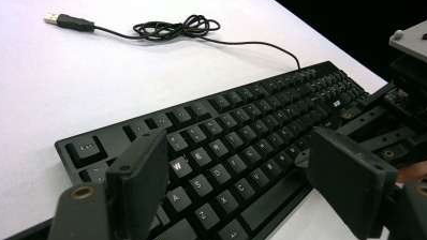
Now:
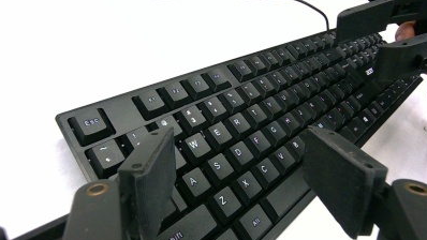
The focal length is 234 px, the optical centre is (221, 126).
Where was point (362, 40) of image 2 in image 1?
[328, 77]
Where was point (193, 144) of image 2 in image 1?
[176, 166]
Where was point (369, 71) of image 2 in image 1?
[336, 103]
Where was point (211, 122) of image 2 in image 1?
[193, 147]
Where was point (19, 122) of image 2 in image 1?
[21, 150]
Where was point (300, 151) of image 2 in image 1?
[275, 172]
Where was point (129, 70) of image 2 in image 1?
[121, 104]
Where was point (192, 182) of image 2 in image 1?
[175, 199]
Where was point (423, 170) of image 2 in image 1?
hidden
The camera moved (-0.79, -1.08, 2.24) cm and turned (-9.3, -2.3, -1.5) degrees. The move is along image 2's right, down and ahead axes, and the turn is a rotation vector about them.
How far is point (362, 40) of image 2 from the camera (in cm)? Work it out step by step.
In image 1: (328, 77)
Lens distortion: small
Without the rotation = (328, 77) rotated by (9.3, 2.3, 1.5) degrees = (347, 37)
Disparity in x = 347 − 362 = -15 px
Pixels from centre = 347 − 221 = 126 px
Depth = (focal length × move right − pixels from centre × move ahead) / disparity = (234 × (-0.79) − 126 × 2.24) / (-15) = (-184.86 − 282.24) / (-15) = -467.1 / (-15) = 31.1 cm
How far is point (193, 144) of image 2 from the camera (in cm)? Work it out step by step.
In image 1: (176, 166)
Lens distortion: small
Without the rotation = (176, 166) rotated by (9.3, 2.3, 1.5) degrees = (186, 126)
Disparity in y = 126 − 144 = -18 px
Pixels from centre = 126 − 126 = 0 px
Depth = (focal length × move down − pixels from centre × move ahead) / disparity = (234 × (-1.08) − 0 × 2.24) / (-18) = (-252.72 − 0) / (-18) = -252.72 / (-18) = 14.0 cm
